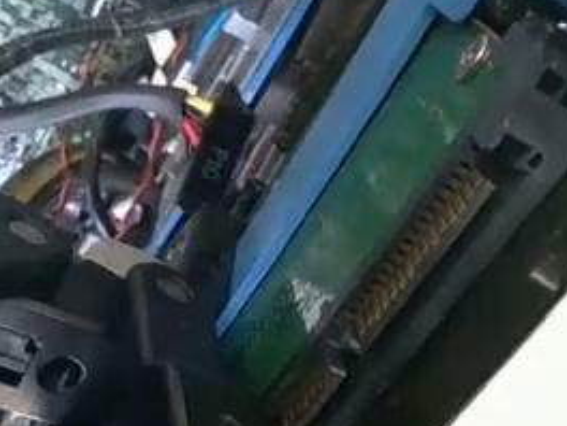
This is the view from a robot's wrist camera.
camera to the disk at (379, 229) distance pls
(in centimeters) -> I'd say 11.0 cm.
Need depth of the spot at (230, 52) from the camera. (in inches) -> The depth is 10.9 in.
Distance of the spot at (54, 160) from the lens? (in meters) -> The camera is 0.316 m from the spot at (54, 160).
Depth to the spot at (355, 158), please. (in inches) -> The camera is 4.8 in from the spot at (355, 158).
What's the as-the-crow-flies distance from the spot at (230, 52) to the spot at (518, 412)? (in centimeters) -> It comes to 27.8 cm.
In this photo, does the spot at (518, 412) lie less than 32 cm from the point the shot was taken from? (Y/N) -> N
